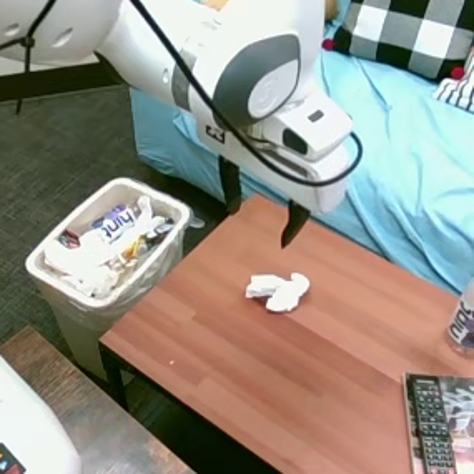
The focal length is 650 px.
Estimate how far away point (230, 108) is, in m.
0.555
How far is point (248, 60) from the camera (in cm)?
53.9
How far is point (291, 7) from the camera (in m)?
0.570
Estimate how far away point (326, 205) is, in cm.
69.2
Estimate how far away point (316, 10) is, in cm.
59.3
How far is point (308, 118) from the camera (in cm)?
65.5
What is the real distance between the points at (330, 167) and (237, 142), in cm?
12.8
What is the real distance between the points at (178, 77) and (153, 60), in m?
0.031
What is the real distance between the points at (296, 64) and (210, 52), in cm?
8.7
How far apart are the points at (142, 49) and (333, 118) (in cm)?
21.1
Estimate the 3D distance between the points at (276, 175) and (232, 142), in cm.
7.0
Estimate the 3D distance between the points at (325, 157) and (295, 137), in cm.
4.0
